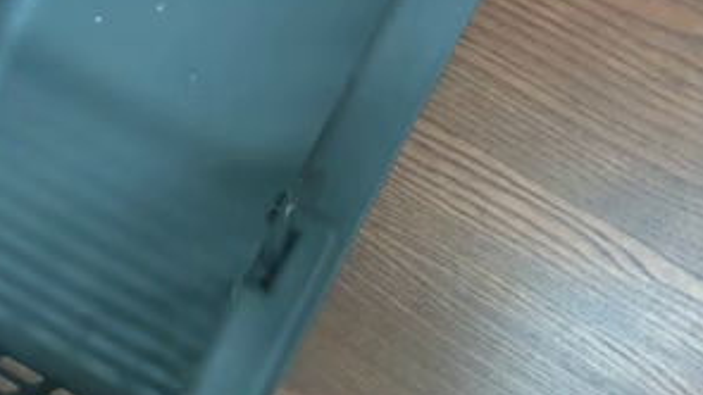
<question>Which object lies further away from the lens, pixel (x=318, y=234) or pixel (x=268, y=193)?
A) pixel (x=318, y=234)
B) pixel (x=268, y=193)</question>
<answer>B) pixel (x=268, y=193)</answer>
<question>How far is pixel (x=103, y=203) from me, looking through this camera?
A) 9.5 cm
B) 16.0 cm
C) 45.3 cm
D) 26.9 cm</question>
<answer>C) 45.3 cm</answer>
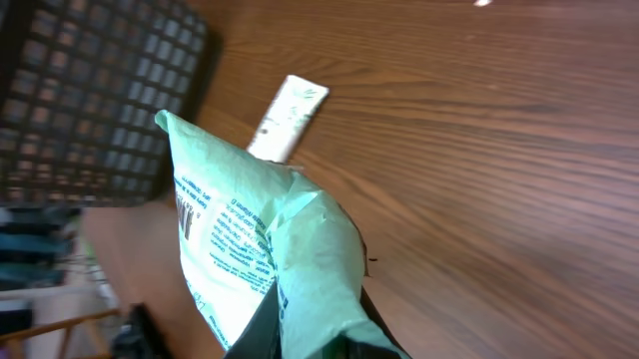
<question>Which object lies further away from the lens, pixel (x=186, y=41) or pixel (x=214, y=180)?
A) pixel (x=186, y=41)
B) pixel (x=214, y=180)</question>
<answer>A) pixel (x=186, y=41)</answer>
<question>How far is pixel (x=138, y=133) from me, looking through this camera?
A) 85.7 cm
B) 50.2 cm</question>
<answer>B) 50.2 cm</answer>
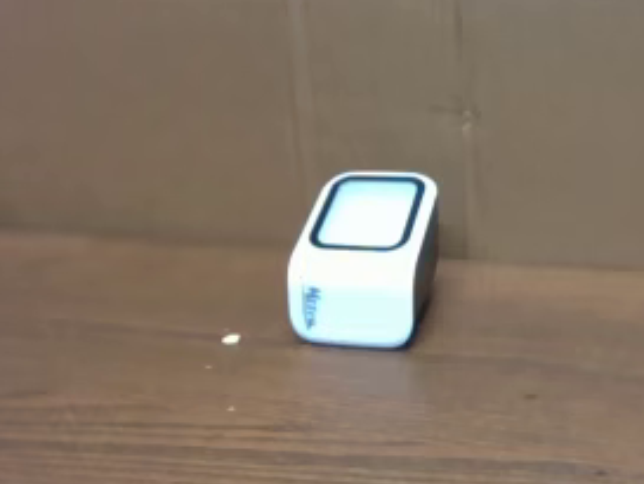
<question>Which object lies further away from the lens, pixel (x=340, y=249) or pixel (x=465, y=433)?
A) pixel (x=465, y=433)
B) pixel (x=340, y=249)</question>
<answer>B) pixel (x=340, y=249)</answer>
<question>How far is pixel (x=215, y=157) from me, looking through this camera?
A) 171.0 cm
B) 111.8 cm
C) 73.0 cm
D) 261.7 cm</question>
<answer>C) 73.0 cm</answer>
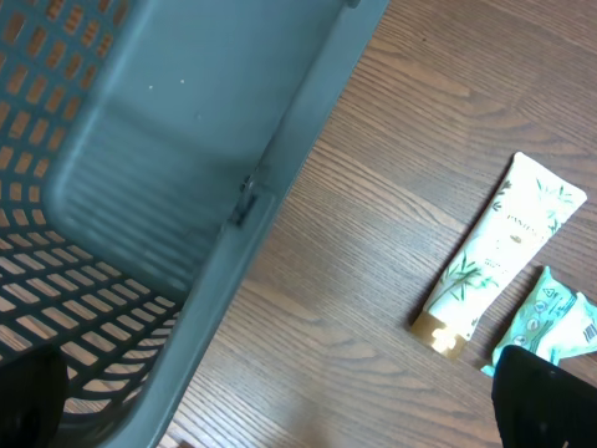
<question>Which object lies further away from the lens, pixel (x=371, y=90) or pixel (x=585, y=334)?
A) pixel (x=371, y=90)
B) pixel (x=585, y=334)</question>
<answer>A) pixel (x=371, y=90)</answer>
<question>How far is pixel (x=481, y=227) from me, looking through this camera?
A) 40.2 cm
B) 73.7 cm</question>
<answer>A) 40.2 cm</answer>
